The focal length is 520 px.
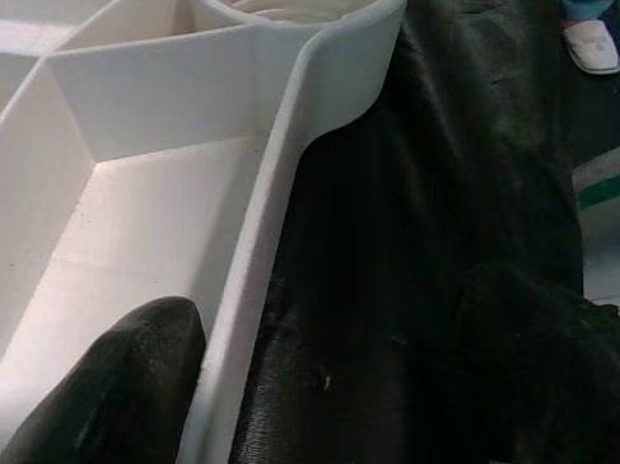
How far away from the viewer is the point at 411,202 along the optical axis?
0.428 ft

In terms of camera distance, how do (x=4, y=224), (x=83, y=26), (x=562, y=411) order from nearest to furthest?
(x=562, y=411)
(x=4, y=224)
(x=83, y=26)

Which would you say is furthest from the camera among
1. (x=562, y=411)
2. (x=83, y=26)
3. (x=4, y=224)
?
(x=83, y=26)

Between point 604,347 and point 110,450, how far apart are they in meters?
0.064

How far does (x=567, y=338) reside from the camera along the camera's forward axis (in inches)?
2.85

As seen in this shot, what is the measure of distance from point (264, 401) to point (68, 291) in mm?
59

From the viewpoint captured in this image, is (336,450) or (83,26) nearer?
(336,450)

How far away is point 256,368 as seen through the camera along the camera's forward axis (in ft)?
0.341

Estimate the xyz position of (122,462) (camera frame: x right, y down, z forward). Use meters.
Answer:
(-0.024, 0.030, 0.065)

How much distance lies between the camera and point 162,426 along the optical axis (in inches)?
3.03

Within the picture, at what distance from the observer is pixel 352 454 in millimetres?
97

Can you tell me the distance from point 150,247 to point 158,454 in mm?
65

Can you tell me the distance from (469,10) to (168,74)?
100mm

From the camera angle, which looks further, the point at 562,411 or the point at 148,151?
the point at 148,151

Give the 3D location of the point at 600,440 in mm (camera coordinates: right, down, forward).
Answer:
(35, 25, 63)

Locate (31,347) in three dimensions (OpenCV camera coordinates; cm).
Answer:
(-6.4, 2.7, 11.7)

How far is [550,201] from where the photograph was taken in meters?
0.135

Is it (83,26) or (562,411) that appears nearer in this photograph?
(562,411)

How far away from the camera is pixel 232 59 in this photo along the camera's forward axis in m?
0.129

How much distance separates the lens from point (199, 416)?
68mm

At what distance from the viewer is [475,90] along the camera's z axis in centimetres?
15.2

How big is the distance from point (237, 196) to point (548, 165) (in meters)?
0.082

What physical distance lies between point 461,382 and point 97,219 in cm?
9.8
